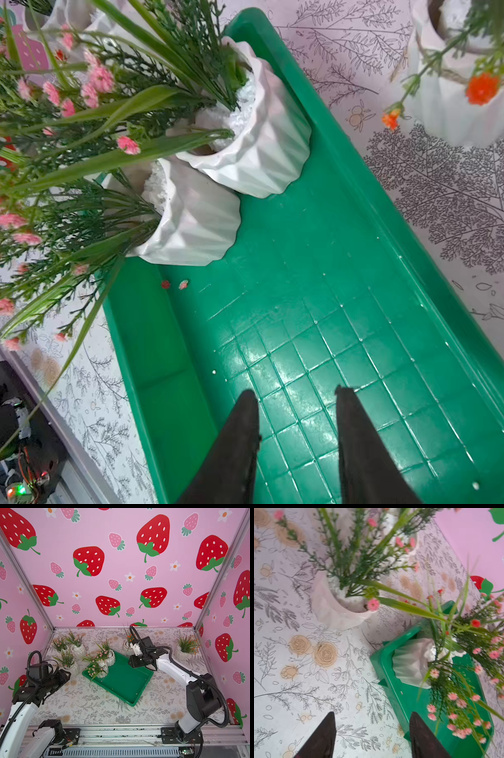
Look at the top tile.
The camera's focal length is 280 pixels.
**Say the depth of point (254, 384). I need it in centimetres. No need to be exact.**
roughly 26 centimetres

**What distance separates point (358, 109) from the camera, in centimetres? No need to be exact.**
roughly 22 centimetres

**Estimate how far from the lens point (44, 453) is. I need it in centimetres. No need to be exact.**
roughly 40 centimetres

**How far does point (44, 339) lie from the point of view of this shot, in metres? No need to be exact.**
roughly 0.45 metres

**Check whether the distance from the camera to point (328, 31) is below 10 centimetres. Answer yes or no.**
no

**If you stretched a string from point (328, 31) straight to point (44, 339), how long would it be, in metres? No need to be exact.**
roughly 0.50 metres

